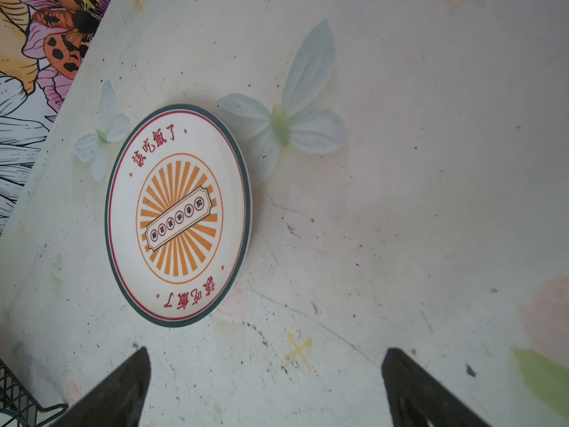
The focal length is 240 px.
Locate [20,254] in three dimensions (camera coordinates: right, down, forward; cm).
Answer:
(-44.0, 6.3, 36.2)

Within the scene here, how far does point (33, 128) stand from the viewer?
336mm

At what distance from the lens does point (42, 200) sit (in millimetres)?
338

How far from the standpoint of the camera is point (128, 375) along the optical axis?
7.2cm

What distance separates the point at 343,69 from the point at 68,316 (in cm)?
41.3

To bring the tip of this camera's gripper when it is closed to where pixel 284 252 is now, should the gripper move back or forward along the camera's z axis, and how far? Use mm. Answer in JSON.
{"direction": "forward", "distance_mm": 85}

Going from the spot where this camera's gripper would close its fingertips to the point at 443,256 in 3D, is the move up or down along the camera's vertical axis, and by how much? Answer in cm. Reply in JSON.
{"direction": "up", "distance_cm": 3.3}

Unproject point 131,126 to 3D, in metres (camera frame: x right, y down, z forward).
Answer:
(-0.171, -0.089, 0.258)

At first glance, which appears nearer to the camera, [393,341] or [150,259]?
[393,341]

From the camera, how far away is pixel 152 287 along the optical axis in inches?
8.48

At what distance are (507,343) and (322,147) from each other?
141 millimetres

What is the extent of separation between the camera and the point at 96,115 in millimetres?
288

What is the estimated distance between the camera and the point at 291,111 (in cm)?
18.2

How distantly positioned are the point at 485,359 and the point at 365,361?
0.197 feet

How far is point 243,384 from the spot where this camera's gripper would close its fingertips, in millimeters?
118

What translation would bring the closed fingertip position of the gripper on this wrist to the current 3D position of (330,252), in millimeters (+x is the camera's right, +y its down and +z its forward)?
(38, -30, 72)

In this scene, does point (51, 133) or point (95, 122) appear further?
point (51, 133)

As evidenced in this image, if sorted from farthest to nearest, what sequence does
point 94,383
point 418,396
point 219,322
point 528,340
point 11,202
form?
point 11,202 → point 94,383 → point 219,322 → point 528,340 → point 418,396

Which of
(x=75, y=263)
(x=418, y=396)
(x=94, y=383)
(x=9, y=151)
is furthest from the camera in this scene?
(x=9, y=151)

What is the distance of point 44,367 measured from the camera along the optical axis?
31.3cm

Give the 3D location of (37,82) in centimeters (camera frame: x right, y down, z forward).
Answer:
(-33.2, -16.5, 30.7)

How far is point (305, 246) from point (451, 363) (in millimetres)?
100

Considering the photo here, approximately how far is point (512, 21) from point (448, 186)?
3.20 inches

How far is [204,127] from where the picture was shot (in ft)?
0.647

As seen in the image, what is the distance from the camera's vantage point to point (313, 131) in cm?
17.4

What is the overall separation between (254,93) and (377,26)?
3.61 inches

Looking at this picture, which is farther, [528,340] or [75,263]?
[75,263]
